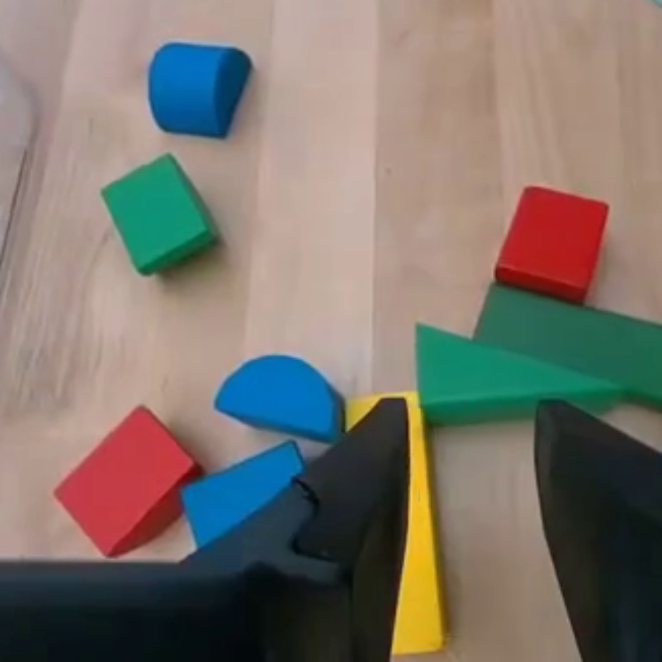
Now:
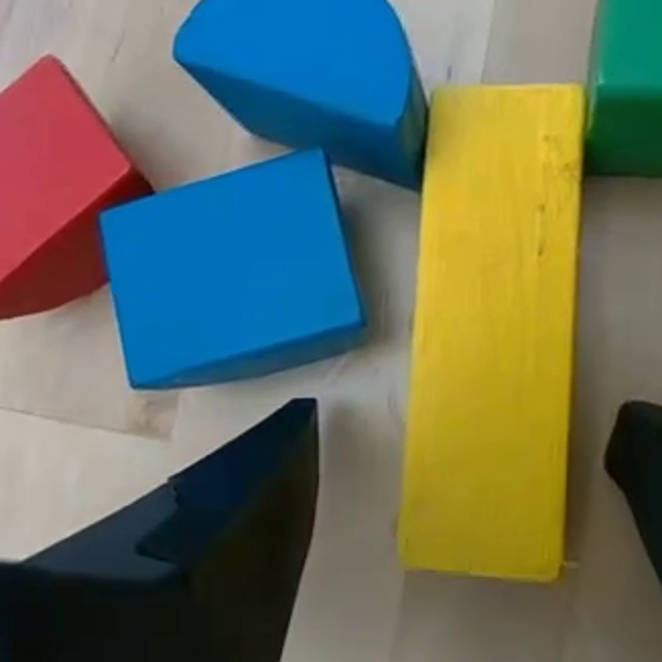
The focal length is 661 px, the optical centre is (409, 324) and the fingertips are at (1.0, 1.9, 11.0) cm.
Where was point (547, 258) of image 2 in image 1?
[412, 481]
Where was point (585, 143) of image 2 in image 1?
[423, 417]
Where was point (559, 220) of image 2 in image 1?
[415, 461]
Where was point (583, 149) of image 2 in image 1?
[423, 419]
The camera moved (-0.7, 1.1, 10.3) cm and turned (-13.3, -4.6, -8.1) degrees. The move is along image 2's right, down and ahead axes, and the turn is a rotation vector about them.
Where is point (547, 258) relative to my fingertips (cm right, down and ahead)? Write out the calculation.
Match in image 1: (412, 481)
Lens distortion: small
Corrected for the turn = (412, 481) rotated by (13.3, 4.6, 8.1) degrees = (454, 328)
Disparity in x = 454 - 547 = -93 px
Pixels from centre = 454 - 409 = 45 px
Depth = (focal length · move right - pixels from centre · move ahead) / disparity = (661 · (-0.7) - 45 · 10.3) / (-93) = (-462.7 - 463.5) / (-93) = -926.2 / (-93) = 10.0 cm
Right of the camera = (x - centre x) · depth / focal length = (547 - 409) · 10.0 / 661 = 2.1 cm
Down from the camera = (y - centre y) · depth / focal length = (258 - 324) · 10.0 / 661 = -1.0 cm
Offset = (right, down, depth) - fingertips = (2.1, -1.0, 10.0) - (1.0, 1.9, 11.0) = (1.1, -2.9, -1.0) cm
Would the fingertips close on that exact spot? no
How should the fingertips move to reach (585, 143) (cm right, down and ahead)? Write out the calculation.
Match in image 1: (423, 417)
Lens distortion: small
Corrected for the turn = (423, 417) rotated by (13.3, 4.6, 8.1) degrees = (474, 268)
Disparity in y = 268 - 143 = 125 px
Pixels from centre = 268 - 324 = -56 px
Depth = (focal length · move down - pixels from centre · move ahead) / disparity = (661 · 1.1 - (-56) · 10.3) / 125 = (727.1 - (-576.8)) / 125 = 1303.9 / 125 = 10.4 cm
Right of the camera = (x - centre x) · depth / focal length = (585 - 409) · 10.4 / 661 = 2.8 cm
Down from the camera = (y - centre y) · depth / focal length = (143 - 324) · 10.4 / 661 = -2.8 cm
Offset = (right, down, depth) - fingertips = (2.8, -2.8, 10.4) - (1.0, 1.9, 11.0) = (1.8, -4.7, -0.6) cm
Would the fingertips close on that exact spot? no
